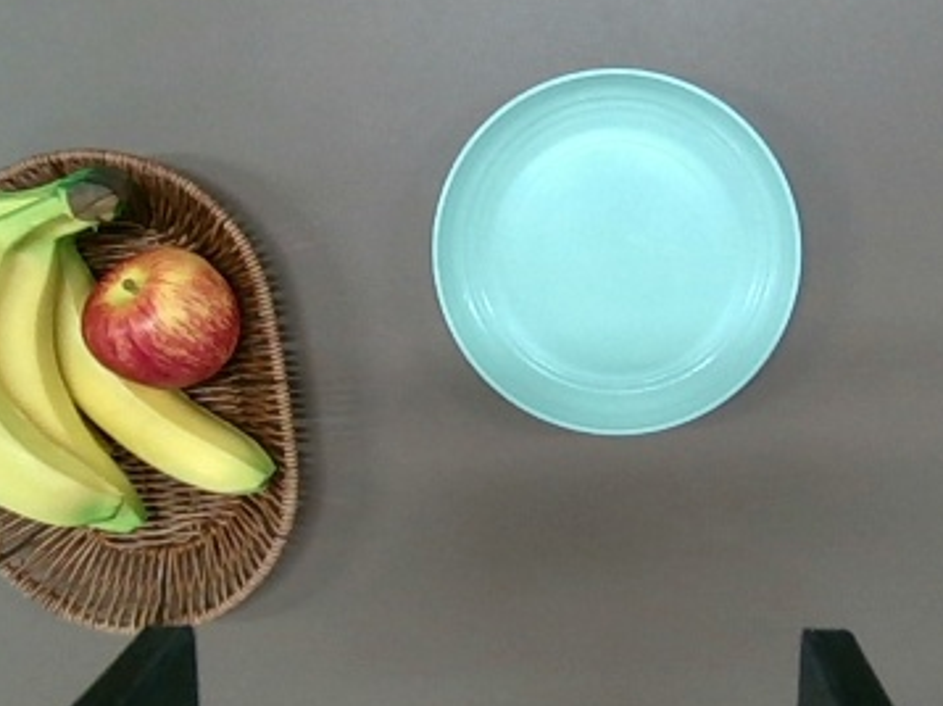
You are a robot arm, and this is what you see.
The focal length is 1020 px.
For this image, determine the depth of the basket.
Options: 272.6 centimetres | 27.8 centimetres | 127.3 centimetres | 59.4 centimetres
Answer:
59.4 centimetres
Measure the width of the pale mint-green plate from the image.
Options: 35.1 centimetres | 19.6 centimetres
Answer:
19.6 centimetres
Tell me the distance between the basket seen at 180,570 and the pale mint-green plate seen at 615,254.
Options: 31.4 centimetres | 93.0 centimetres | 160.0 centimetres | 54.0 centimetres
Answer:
31.4 centimetres
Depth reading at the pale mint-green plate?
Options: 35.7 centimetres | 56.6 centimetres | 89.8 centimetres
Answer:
56.6 centimetres
